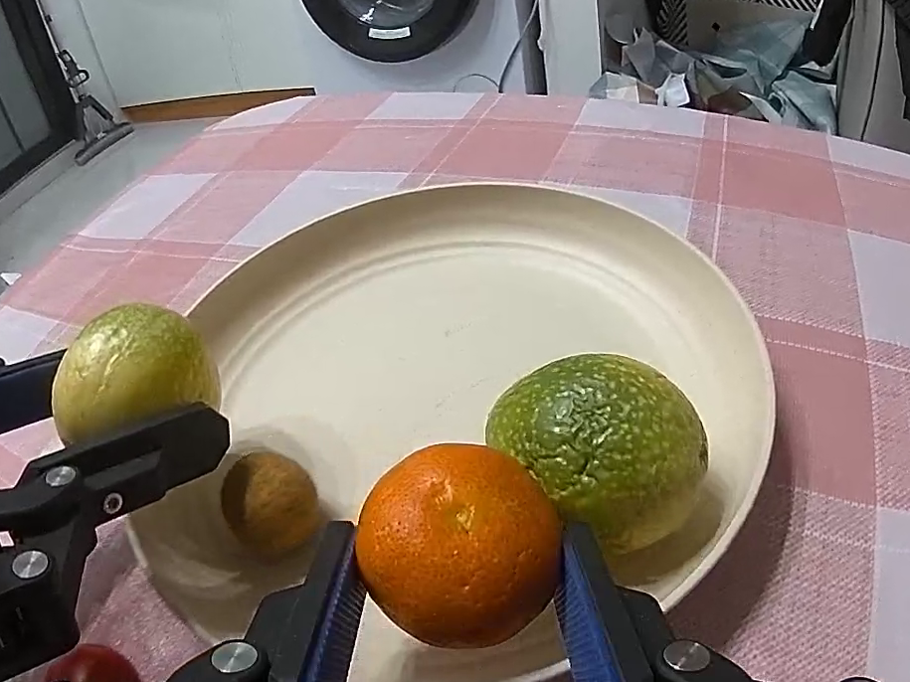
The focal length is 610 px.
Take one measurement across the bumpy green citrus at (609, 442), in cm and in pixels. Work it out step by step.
True size ~ 5.1 cm
Endpoints: (534, 369), (688, 519)
Size in the image = sqrt((688 - 534)**2 + (519 - 369)**2) = 215 px
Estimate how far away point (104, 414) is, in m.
0.142
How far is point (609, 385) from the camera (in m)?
0.134
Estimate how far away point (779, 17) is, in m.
1.357
